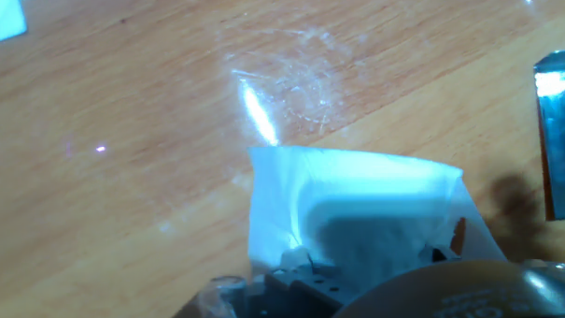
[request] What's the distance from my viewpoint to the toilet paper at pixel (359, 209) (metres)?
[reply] 0.251 m
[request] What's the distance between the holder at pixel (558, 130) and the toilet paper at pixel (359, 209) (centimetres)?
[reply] 13.2 cm
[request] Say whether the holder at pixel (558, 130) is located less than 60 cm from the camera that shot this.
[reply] yes
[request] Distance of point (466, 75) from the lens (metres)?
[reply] 0.262 m
